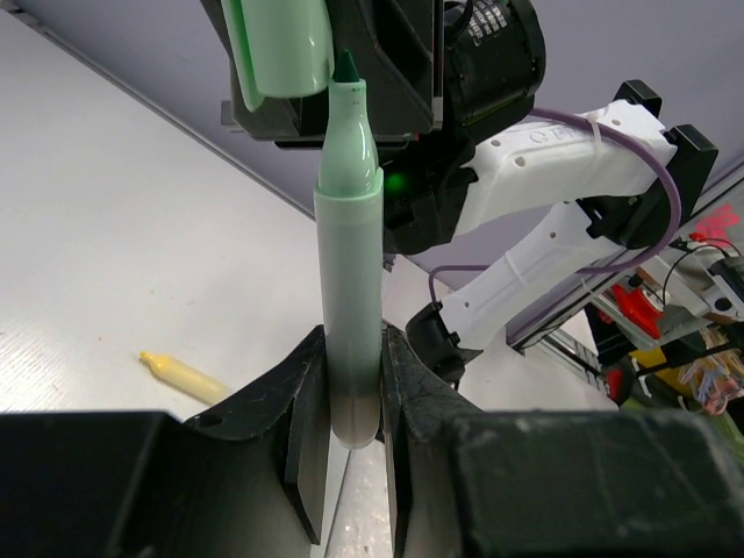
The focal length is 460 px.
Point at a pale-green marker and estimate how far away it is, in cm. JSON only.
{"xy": [350, 180], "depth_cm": 8.8}
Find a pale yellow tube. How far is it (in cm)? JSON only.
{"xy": [166, 369], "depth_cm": 44.4}
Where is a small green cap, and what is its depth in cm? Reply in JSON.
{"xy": [344, 74], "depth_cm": 8.6}
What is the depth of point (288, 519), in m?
0.067
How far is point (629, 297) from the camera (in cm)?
144.0
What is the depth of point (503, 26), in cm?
22.4
